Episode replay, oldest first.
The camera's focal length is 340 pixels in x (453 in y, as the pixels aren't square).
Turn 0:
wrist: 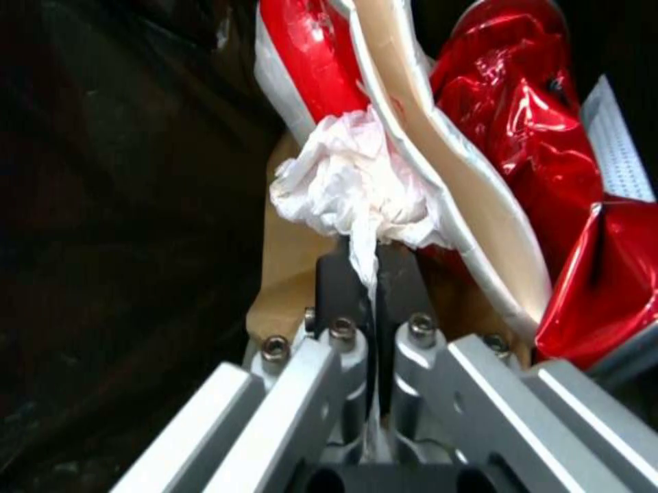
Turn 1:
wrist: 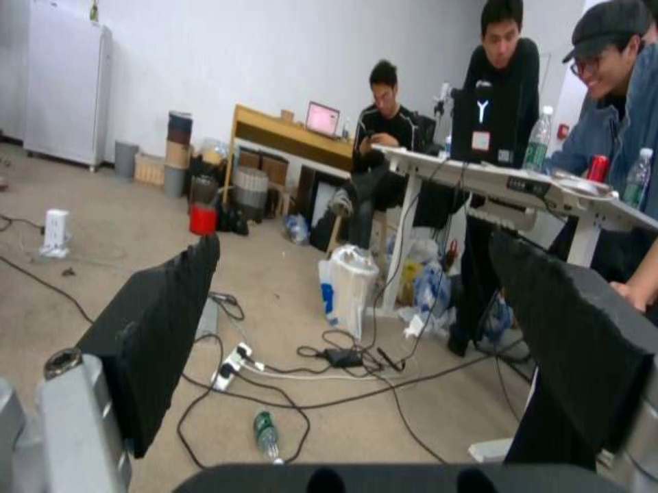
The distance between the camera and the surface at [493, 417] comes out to 56.5 inches.
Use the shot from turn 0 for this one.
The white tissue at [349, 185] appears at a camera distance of 4.5 inches.
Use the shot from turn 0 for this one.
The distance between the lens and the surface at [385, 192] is 4.5 inches.
